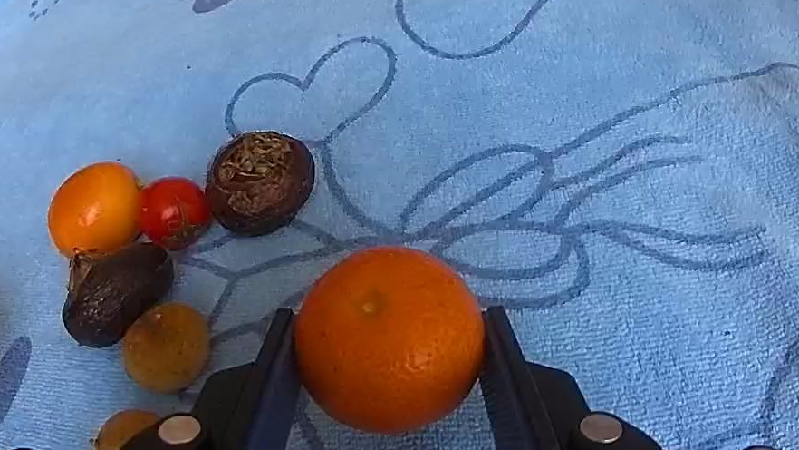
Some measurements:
| the smooth bright mandarin located at (387,333) span across (centimeters) | 3.7 |
| the dark brown fruit located at (261,177) span across (centimeters) | 3.7 |
| the blue towel camera depth (centimeters) | 18.0 |
